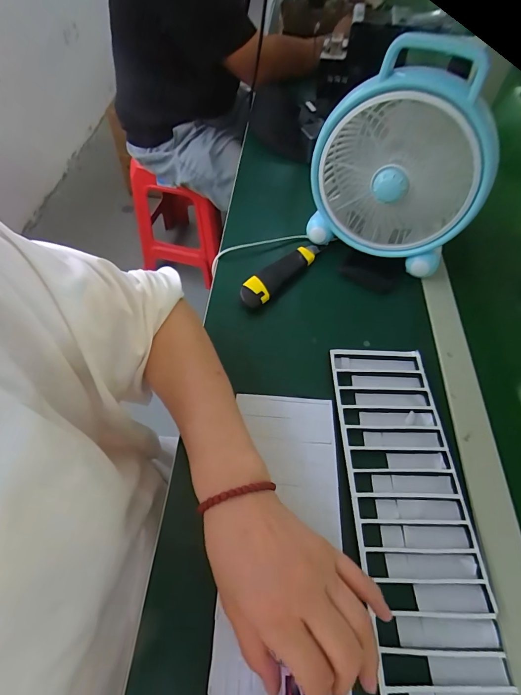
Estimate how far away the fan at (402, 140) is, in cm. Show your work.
Opposite edges: (419, 32), (419, 279)
Physical span ≈ 32.0 cm
Span in pixels = 279 - 32 = 247 px
Focal length ≈ 370 px
Depth = focal length × physical span / span in pixels = 370 × 32.0 / 247 = 47.9 cm
